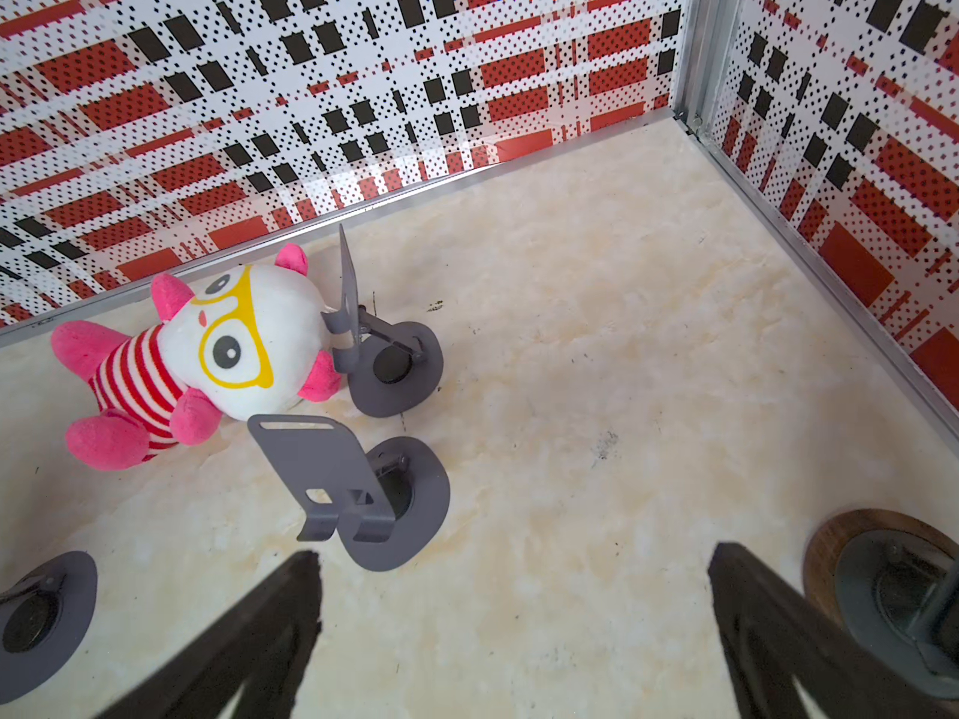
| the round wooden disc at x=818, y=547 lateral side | Right. |
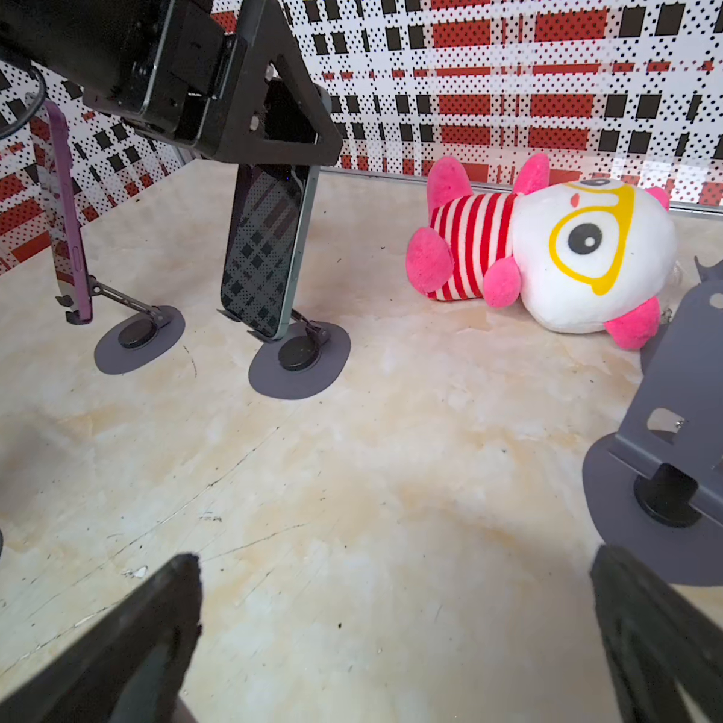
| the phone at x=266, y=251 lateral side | Left. |
